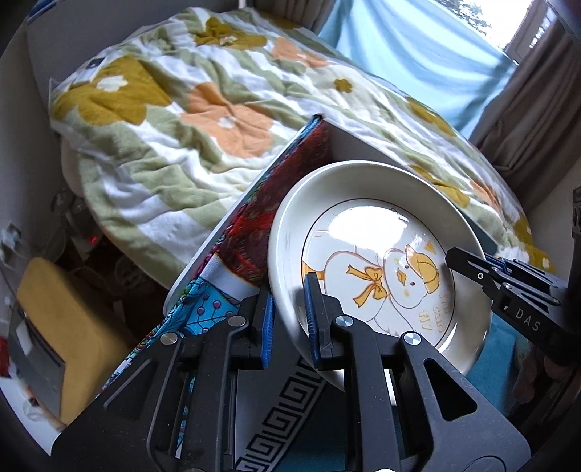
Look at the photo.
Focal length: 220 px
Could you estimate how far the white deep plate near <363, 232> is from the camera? 15.8 centimeters
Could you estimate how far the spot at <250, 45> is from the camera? 60.7 centimeters
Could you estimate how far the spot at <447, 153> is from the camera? 66.1 centimeters
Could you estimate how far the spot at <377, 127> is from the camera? 59.5 centimeters
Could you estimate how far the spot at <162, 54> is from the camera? 44.1 centimeters
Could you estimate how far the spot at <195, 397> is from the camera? 4.1 centimeters
